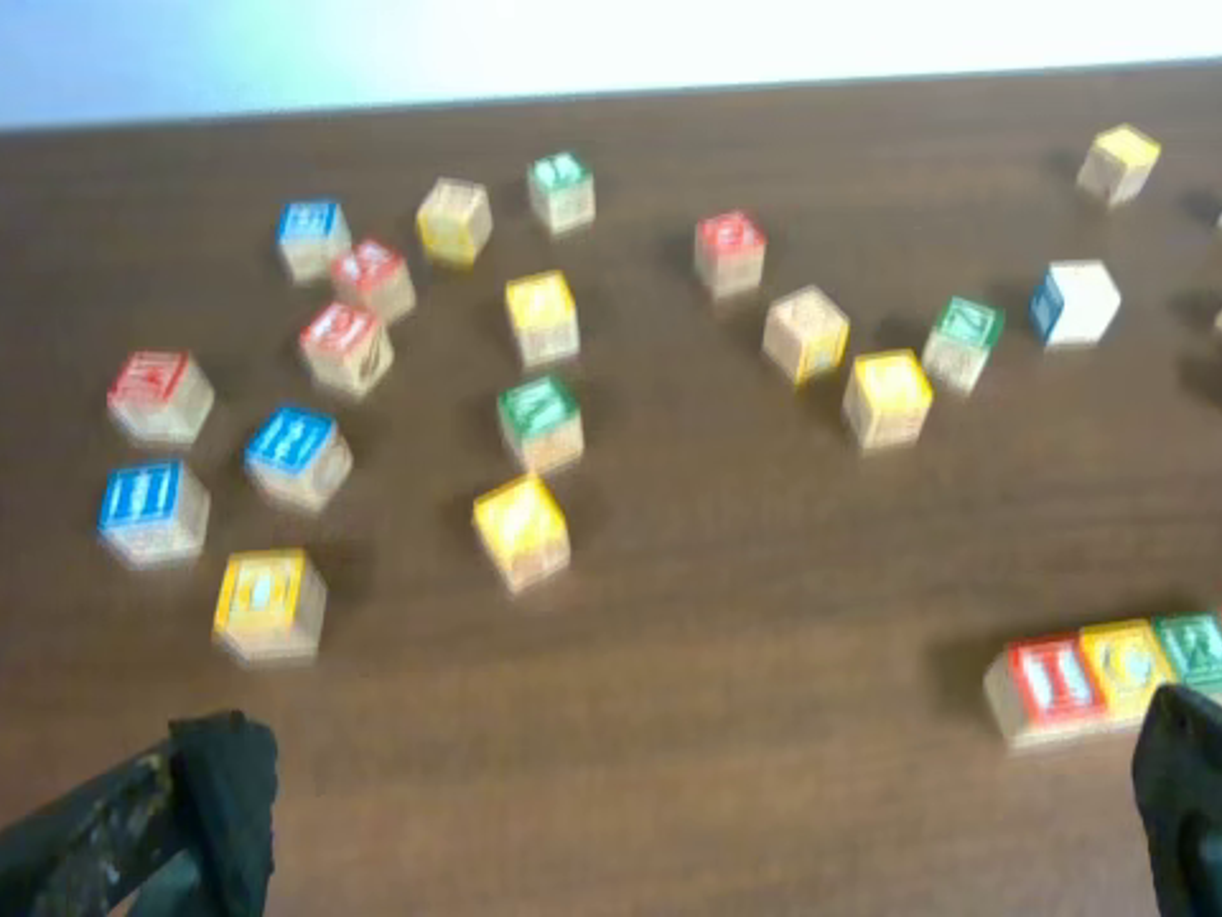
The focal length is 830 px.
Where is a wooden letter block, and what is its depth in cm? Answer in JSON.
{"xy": [154, 508], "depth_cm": 34.7}
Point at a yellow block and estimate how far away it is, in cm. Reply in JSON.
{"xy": [1126, 661], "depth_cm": 31.8}
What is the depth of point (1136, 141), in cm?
51.9
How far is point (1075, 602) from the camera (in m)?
0.364
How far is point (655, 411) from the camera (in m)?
0.424
